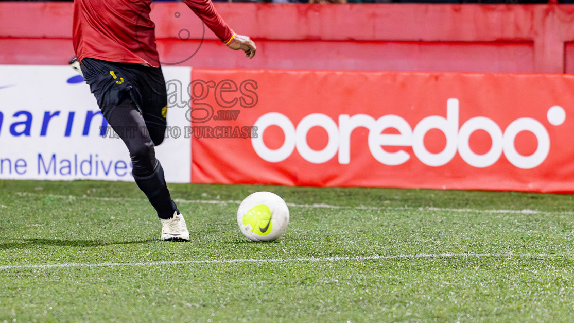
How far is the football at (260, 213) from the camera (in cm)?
975.8
